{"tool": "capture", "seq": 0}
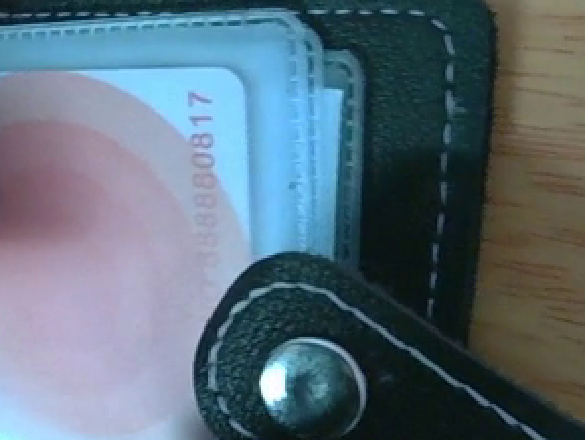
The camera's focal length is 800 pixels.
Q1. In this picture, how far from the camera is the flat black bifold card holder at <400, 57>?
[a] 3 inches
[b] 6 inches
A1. [a] 3 inches

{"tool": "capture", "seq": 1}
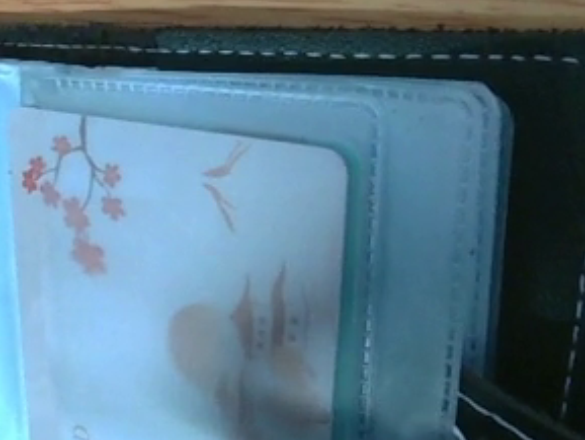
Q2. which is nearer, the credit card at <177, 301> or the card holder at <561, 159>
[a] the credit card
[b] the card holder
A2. [b] the card holder

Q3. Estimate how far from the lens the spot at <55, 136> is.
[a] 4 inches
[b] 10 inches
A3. [a] 4 inches

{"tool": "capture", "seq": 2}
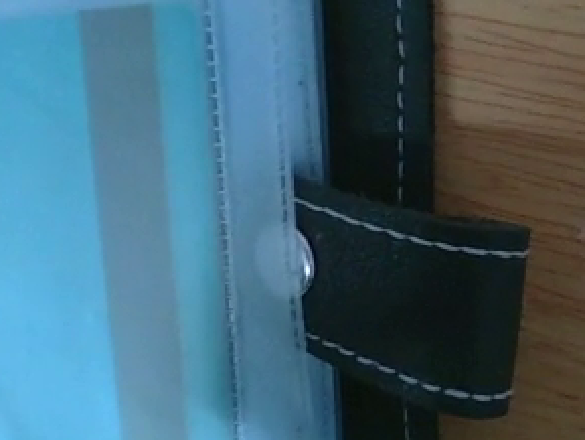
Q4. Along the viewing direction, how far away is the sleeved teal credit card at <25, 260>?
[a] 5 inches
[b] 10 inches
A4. [a] 5 inches

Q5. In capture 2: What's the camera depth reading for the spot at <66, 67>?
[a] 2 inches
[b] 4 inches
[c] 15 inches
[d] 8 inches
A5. [b] 4 inches

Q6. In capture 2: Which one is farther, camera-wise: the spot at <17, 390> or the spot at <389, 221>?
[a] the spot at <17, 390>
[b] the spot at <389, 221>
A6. [a] the spot at <17, 390>

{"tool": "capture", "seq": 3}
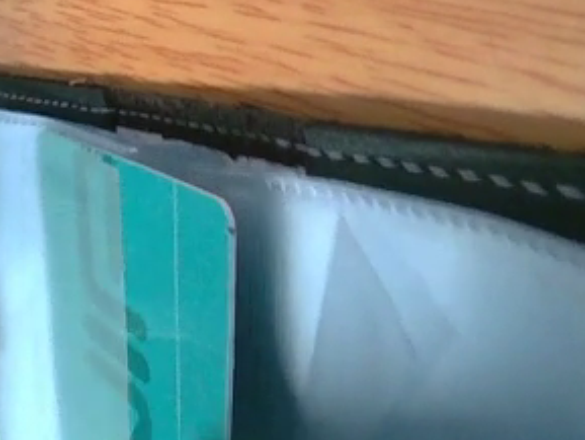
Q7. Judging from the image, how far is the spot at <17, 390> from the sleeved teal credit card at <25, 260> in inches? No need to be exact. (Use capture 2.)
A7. 1 inch.

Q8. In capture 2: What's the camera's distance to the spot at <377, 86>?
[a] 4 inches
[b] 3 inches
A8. [a] 4 inches

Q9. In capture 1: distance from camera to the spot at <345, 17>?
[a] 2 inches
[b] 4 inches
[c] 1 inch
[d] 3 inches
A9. [b] 4 inches

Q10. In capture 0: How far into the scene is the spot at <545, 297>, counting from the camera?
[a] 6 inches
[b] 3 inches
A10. [b] 3 inches

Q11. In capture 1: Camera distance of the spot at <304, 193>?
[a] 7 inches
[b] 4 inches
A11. [b] 4 inches

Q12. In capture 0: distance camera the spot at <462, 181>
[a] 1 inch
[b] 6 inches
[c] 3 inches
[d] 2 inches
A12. [c] 3 inches

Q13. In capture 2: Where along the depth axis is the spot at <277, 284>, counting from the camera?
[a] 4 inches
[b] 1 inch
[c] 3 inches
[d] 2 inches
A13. [a] 4 inches

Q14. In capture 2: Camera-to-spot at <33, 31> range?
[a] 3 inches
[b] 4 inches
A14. [b] 4 inches

